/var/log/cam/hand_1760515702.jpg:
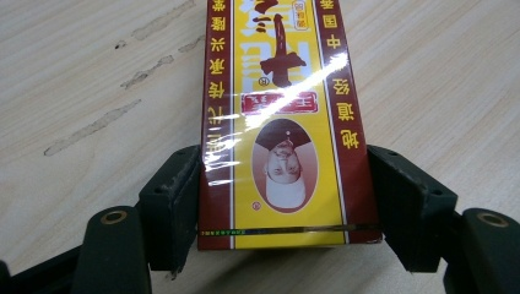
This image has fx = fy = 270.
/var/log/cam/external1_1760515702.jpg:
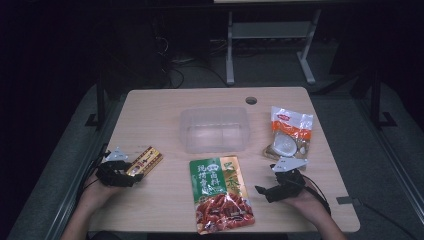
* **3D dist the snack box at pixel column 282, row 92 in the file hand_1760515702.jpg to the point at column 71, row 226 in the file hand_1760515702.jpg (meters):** 0.100
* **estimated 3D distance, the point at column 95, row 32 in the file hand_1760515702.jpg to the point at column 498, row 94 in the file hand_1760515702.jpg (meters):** 0.210
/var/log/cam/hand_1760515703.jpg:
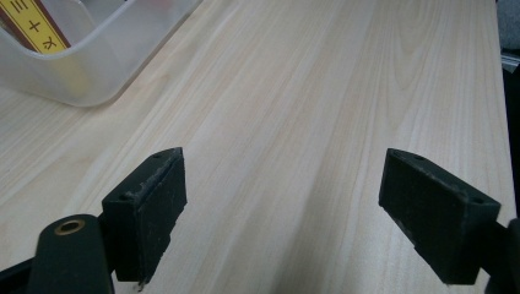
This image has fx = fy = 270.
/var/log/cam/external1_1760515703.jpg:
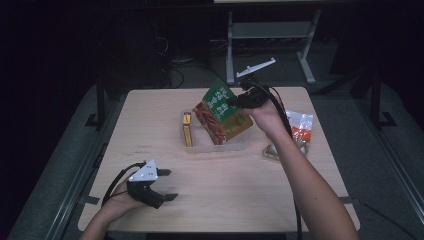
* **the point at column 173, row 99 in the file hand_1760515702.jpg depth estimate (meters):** 0.128
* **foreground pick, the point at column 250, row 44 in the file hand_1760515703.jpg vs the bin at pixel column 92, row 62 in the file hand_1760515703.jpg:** bin at pixel column 92, row 62 in the file hand_1760515703.jpg
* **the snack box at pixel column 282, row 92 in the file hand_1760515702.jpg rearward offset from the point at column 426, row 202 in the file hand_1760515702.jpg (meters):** 0.030
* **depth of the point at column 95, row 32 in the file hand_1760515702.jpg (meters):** 0.142
